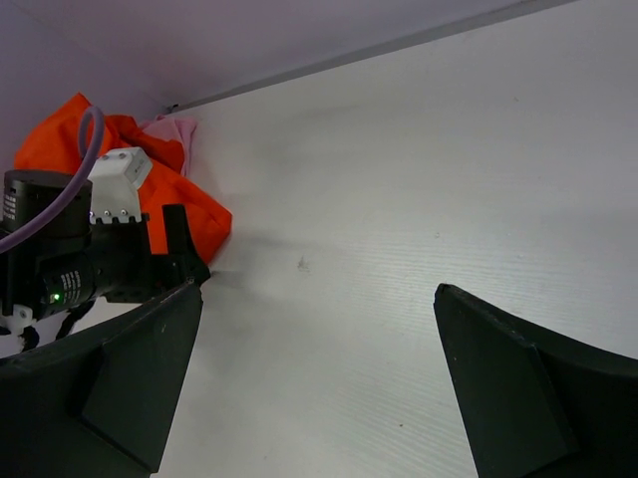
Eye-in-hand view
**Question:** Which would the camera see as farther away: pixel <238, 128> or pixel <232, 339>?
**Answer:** Pixel <238, 128>

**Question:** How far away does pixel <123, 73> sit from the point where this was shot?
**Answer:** About 733 mm

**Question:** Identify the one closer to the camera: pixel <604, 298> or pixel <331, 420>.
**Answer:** Pixel <604, 298>

